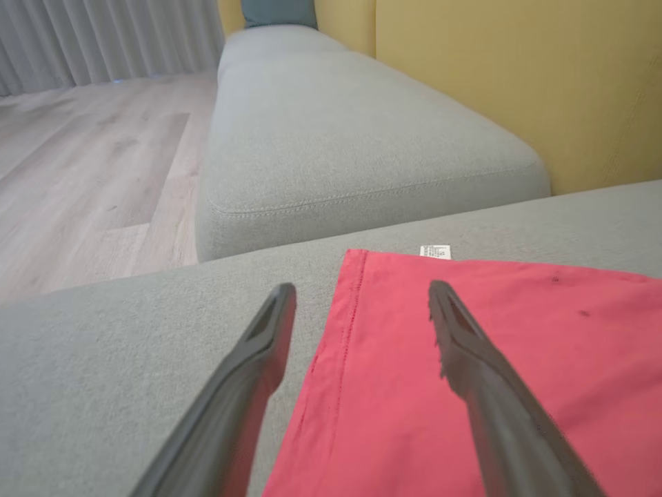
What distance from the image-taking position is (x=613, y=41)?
417mm

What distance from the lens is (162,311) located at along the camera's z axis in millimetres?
258

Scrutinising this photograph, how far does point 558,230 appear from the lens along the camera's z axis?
287 millimetres

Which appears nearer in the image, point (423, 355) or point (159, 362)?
point (423, 355)

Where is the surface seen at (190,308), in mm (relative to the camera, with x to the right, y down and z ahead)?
(-103, 45, 255)

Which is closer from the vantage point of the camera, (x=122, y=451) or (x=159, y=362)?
(x=122, y=451)

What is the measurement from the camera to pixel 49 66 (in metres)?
2.816

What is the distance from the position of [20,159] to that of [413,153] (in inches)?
75.76

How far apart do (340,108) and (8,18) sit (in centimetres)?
343.4

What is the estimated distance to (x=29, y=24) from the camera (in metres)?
2.637

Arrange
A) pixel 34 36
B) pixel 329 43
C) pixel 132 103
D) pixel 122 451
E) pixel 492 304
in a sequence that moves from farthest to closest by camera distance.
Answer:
pixel 34 36 > pixel 132 103 > pixel 329 43 > pixel 492 304 > pixel 122 451

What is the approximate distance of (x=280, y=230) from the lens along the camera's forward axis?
44.9cm

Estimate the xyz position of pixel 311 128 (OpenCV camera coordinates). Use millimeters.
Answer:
(-31, -199, 570)

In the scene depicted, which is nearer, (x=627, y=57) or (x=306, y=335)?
(x=306, y=335)

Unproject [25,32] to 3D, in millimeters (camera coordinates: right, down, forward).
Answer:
(-2315, -1644, 2657)

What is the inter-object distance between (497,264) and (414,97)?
1.844 feet

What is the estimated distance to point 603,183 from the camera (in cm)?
48.7

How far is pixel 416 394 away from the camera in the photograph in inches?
6.75

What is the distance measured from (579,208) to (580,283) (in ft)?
0.483

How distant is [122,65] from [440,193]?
3.407m

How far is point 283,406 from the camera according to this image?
178 millimetres

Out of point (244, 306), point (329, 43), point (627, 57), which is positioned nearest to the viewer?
point (244, 306)

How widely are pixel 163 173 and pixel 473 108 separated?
3.807 ft
